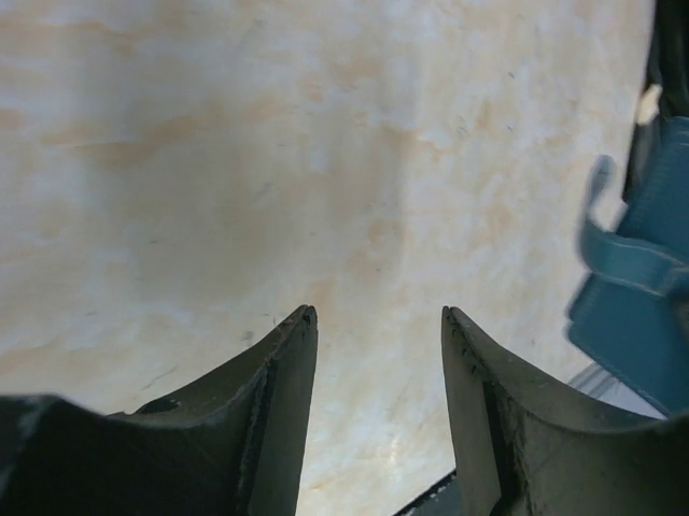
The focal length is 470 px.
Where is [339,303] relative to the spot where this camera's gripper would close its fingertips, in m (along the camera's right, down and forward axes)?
(-0.013, 0.004, 0.088)

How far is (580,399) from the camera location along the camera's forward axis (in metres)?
0.078

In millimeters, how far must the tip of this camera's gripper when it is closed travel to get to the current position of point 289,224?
73

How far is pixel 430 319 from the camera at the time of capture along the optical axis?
0.978 ft

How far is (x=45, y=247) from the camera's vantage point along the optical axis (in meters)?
0.145

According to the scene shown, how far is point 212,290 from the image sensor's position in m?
0.186

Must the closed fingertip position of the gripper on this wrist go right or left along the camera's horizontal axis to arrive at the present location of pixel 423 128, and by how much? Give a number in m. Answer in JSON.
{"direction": "right", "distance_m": 0.032}

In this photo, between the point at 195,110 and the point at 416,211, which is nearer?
the point at 195,110

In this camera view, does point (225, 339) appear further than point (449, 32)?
No

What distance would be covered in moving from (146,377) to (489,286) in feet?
0.811

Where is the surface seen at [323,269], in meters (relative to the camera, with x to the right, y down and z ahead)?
(-0.010, 0.005, 0.223)

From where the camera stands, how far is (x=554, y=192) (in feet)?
1.256

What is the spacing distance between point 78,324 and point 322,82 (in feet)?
0.424

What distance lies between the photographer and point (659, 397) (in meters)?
0.175

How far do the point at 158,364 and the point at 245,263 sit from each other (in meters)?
0.050

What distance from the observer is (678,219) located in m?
0.160

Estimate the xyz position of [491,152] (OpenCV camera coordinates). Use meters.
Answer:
(0.097, -0.070, 0.300)

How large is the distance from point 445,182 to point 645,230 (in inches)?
4.87

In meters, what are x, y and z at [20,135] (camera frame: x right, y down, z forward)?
(-0.089, -0.034, 0.134)

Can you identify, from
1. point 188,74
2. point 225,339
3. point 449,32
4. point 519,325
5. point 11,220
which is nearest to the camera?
point 11,220

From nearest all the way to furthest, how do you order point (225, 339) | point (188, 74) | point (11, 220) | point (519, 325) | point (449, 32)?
point (11, 220) → point (188, 74) → point (225, 339) → point (449, 32) → point (519, 325)

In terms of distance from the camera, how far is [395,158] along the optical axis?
0.239 metres

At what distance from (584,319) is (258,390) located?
0.164 metres

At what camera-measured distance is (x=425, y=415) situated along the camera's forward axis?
1.060ft

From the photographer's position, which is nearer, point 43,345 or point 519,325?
point 43,345

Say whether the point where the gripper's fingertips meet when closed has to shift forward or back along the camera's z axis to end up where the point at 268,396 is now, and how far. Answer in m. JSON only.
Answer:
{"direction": "back", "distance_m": 0.063}
